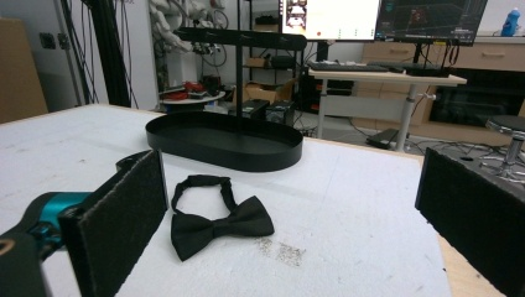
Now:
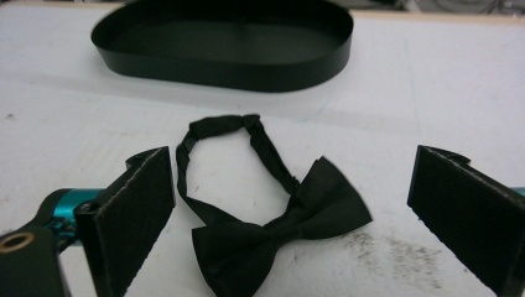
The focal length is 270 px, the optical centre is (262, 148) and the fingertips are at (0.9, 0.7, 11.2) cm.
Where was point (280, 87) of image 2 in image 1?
[251, 168]
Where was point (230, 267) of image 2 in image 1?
[187, 238]
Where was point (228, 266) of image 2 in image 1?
[186, 237]
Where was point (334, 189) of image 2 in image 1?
[256, 212]
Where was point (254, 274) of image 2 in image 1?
[199, 243]
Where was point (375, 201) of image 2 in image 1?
[281, 227]
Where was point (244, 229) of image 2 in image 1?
[200, 219]
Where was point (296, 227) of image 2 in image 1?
[228, 224]
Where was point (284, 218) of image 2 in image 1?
[223, 219]
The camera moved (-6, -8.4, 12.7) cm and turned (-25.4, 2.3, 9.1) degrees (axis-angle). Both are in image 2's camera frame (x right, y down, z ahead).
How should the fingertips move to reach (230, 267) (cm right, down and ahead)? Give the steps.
In image 1: (187, 238)
Lens distortion: small
Corrected for the turn = (187, 238) rotated by (25.4, -2.3, -9.1) degrees = (185, 127)
Disparity in y = 127 - 267 = -140 px
Pixels from centre = 127 - 148 = -21 px
Depth = (focal length * move down - pixels from centre * move ahead) / disparity = (270 * (-8.4) - (-21) * 12.7) / (-140) = (-2268 - (-266.7)) / (-140) = -2001.3 / (-140) = 14.3 cm
Right of the camera = (x - centre x) * depth / focal length = (230 - 262) * 14.3 / 270 = -1.7 cm
Down from the camera = (y - centre y) * depth / focal length = (267 - 148) * 14.3 / 270 = 6.3 cm
Offset = (right, down, depth) - fingertips = (-1.7, 6.3, 14.3) - (0.9, 0.7, 11.2) = (-2.6, 5.6, 3.1) cm
Would the fingertips close on that exact spot? no
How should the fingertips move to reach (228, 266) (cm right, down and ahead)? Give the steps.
In image 1: (186, 237)
Lens distortion: small
Corrected for the turn = (186, 237) rotated by (25.4, -2.3, -9.1) degrees = (183, 126)
Disparity in y = 126 - 266 = -140 px
Pixels from centre = 126 - 148 = -22 px
Depth = (focal length * move down - pixels from centre * move ahead) / disparity = (270 * (-8.4) - (-22) * 12.7) / (-140) = (-2268 - (-279.4)) / (-140) = -1988.6 / (-140) = 14.2 cm
Right of the camera = (x - centre x) * depth / focal length = (228 - 262) * 14.2 / 270 = -1.8 cm
Down from the camera = (y - centre y) * depth / focal length = (266 - 148) * 14.2 / 270 = 6.2 cm
Offset = (right, down, depth) - fingertips = (-1.8, 6.2, 14.2) - (0.9, 0.7, 11.2) = (-2.7, 5.5, 3.0) cm
Would the fingertips close on that exact spot? no
